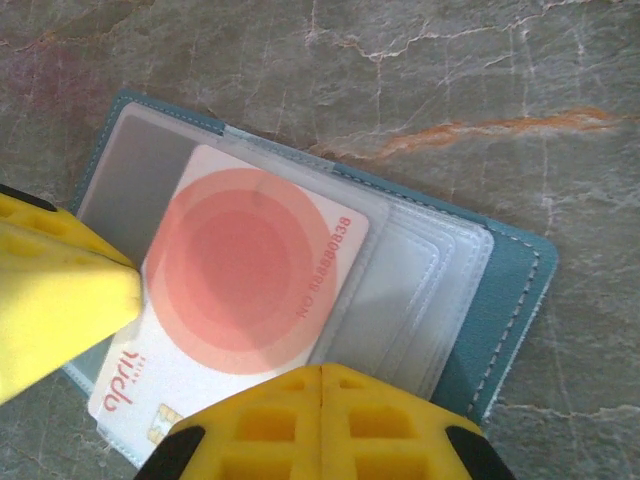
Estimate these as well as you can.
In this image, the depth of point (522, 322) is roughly 8.8 centimeters.
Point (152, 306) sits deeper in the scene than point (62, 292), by 2.6 centimeters.
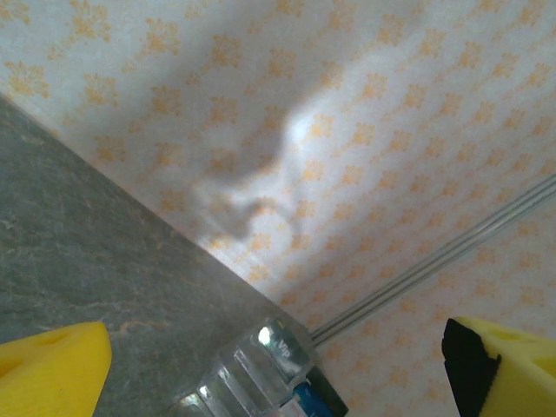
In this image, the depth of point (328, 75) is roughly 59.7 centimeters.
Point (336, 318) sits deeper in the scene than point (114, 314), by 61.1 centimeters.
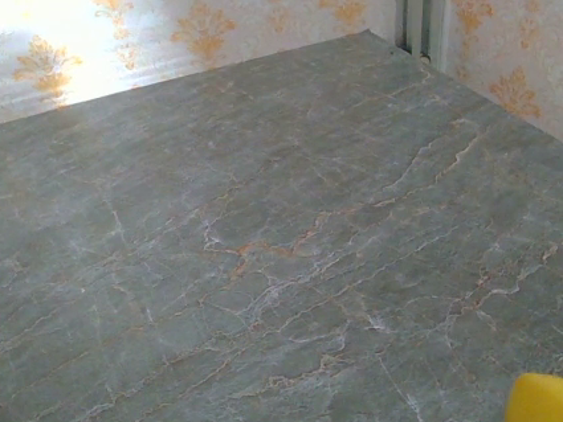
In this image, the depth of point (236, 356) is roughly 22.3 centimeters.
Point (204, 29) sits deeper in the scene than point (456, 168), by 15.0 centimeters.
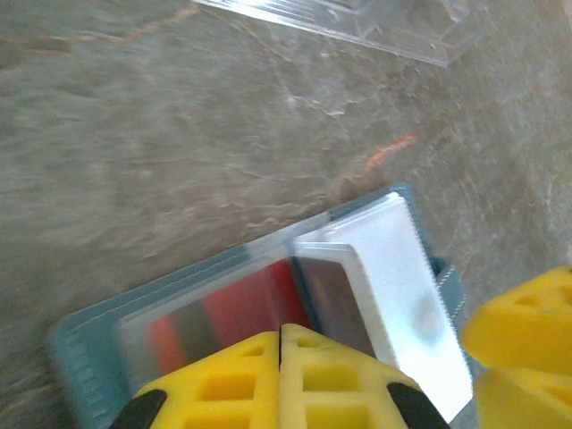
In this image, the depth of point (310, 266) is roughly 12.6 centimeters.
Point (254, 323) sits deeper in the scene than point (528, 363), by 2.3 centimeters.
